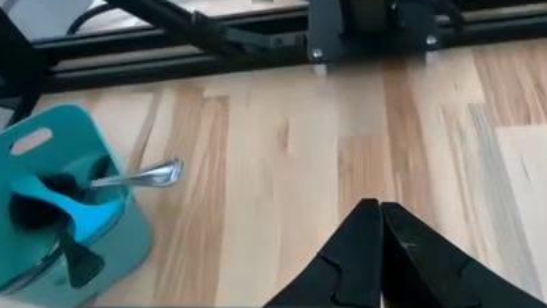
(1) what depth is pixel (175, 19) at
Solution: 436mm
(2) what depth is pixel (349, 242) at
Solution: 79mm
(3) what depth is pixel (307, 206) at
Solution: 352mm
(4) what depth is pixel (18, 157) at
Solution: 412mm
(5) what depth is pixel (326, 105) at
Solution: 416mm
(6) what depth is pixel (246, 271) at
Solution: 332mm
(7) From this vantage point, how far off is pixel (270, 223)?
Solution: 351mm
